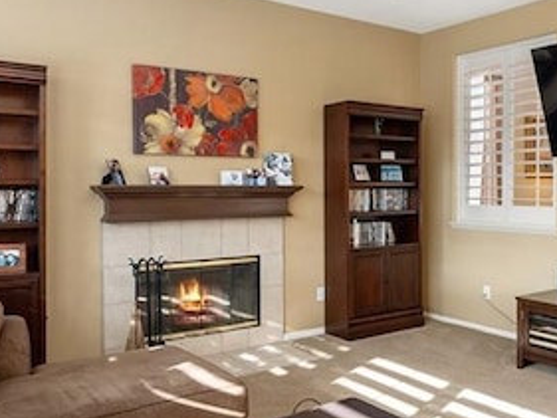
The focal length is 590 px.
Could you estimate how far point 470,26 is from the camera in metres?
5.17

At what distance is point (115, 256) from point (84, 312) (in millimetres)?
410

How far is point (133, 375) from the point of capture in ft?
8.91

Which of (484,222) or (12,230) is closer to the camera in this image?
(12,230)

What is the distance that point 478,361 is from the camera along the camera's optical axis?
420cm

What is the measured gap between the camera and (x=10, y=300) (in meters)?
4.00

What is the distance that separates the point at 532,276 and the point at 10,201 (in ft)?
12.4

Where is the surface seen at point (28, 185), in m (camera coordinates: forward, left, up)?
(4.12, 1.50, 0.16)

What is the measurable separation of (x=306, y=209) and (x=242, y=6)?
1741 mm

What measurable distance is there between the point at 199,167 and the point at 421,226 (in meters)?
2.08

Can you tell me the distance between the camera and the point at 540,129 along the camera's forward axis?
453cm

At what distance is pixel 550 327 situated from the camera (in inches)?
150

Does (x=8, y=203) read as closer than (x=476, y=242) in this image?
Yes

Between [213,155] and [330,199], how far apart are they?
108 centimetres

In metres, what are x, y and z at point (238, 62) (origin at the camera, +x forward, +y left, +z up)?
(4.89, 0.28, 1.18)

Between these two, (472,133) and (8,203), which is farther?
(472,133)

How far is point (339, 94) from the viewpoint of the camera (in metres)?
5.35

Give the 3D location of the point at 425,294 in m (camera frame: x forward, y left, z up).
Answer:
(5.72, -1.46, -0.84)

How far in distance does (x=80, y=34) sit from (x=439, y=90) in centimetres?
309

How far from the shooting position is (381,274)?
5170mm

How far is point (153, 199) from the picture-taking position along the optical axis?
4448 mm
